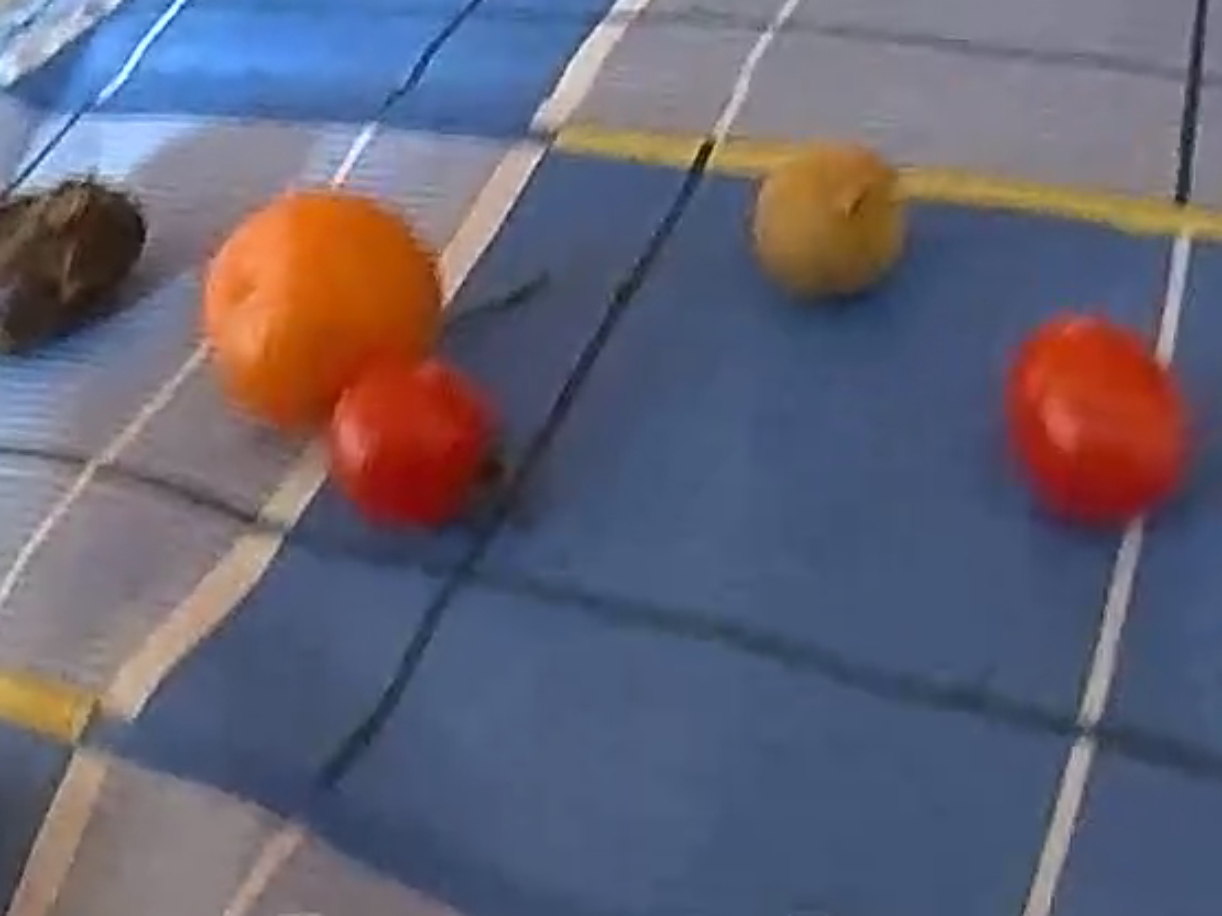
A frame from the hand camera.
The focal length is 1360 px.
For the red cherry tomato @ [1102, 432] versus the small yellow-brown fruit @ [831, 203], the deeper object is the small yellow-brown fruit.
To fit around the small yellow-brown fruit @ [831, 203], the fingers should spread 2.6 cm.
